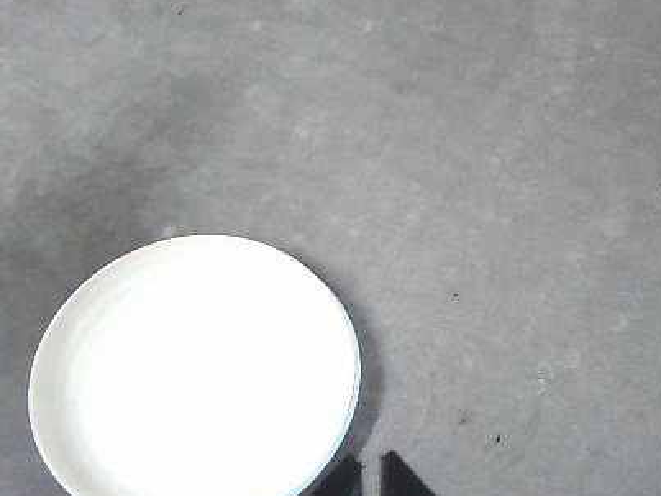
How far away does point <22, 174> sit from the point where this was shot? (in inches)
24.5 inches

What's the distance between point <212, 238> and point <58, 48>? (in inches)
11.7 inches

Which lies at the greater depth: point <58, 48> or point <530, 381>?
point <58, 48>

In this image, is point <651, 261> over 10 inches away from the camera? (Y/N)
Y

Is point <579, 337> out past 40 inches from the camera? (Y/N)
N

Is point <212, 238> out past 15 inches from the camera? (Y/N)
Y

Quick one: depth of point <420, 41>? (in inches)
26.0 inches

